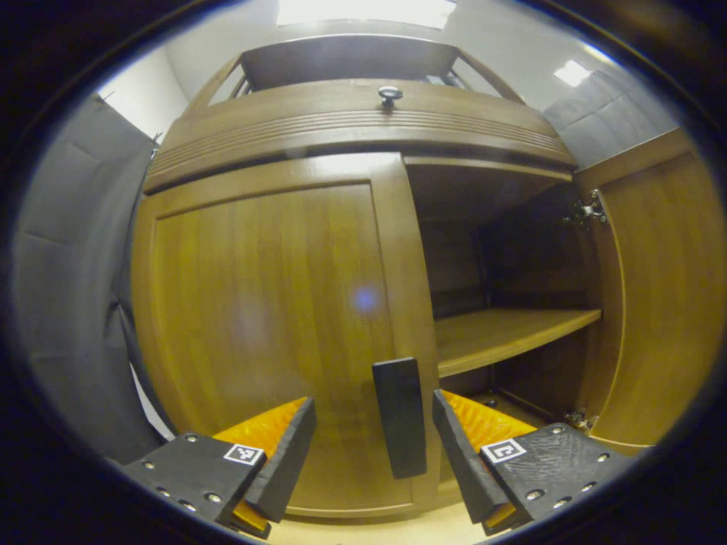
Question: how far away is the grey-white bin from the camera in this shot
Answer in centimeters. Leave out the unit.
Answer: no grey-white bin in view

Question: Is point (351, 198) nearer to the point the photo was taken from than point (482, 195)? True or false?
Answer: true

Question: At which pixel can you see the inner shelf, and how far away, in centimeters?
Answer: (511, 337), 24.6 centimetres

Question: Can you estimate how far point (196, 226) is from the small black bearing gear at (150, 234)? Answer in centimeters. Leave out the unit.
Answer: not in this picture

